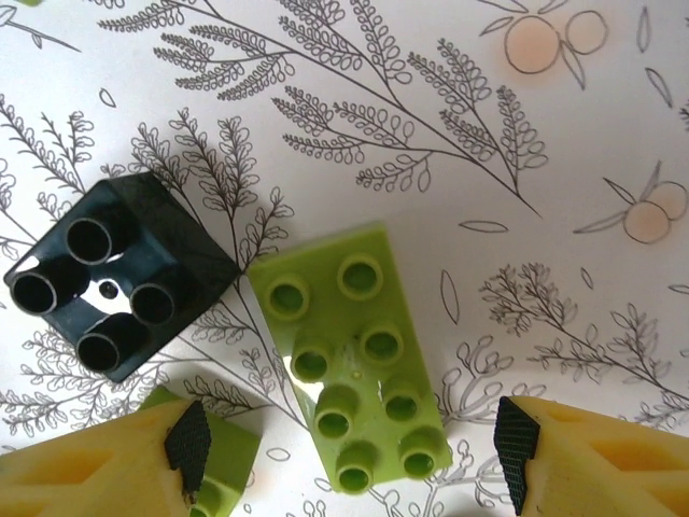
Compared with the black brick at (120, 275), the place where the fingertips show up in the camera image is lower.
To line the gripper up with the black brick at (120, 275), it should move 0.05 metres left and 0.03 metres up.
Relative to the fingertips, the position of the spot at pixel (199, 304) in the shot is higher.
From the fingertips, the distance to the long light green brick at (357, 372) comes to 0.01 metres.
